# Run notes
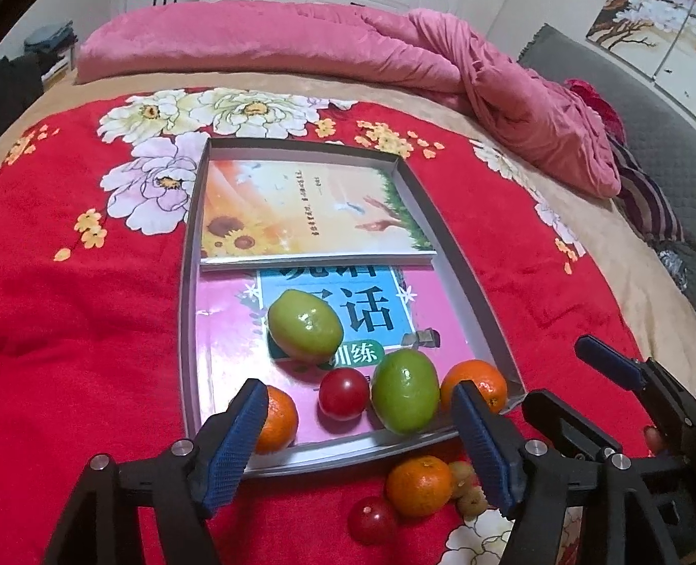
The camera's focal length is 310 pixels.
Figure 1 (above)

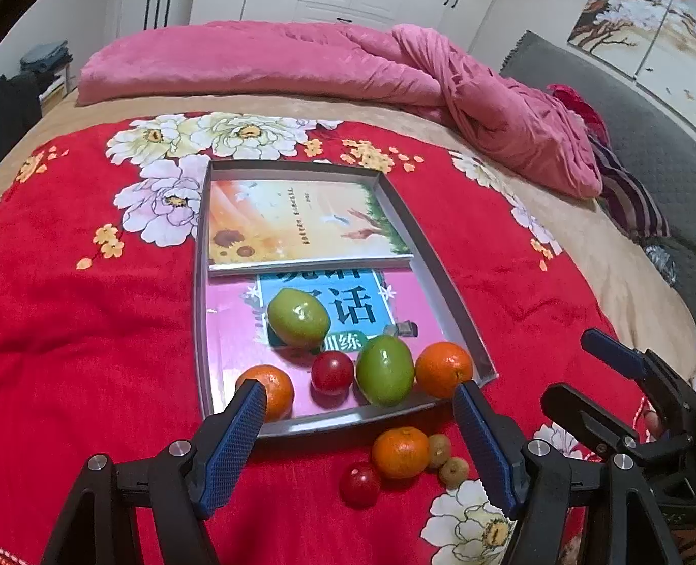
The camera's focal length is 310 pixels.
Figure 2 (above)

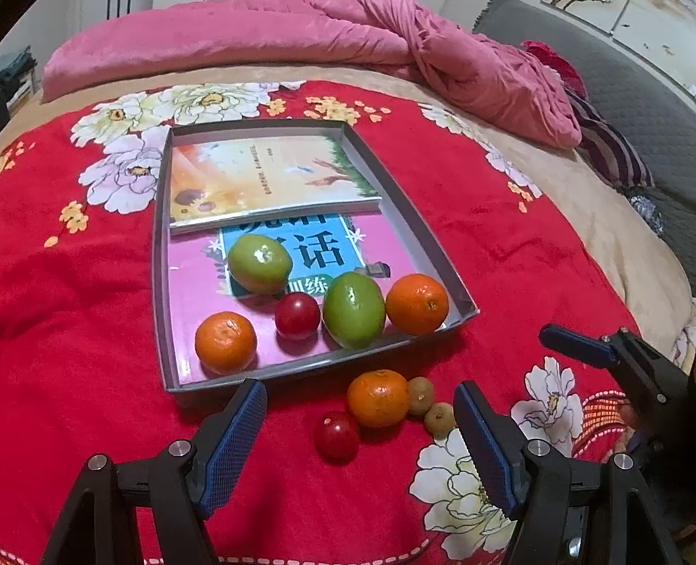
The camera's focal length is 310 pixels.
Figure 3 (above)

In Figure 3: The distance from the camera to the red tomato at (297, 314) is 19.6cm.
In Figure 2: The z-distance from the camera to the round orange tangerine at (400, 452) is 18.0cm.
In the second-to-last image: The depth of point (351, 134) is 48.9cm.
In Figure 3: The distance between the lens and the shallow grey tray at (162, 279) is 19.7cm.
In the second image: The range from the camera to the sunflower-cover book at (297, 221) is 32.2cm.
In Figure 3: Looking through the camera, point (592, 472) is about 5.6cm away.
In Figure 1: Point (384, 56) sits 56.9cm from the camera.
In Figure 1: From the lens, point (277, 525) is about 13.4cm away.
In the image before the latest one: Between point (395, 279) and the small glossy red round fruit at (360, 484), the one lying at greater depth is point (395, 279).
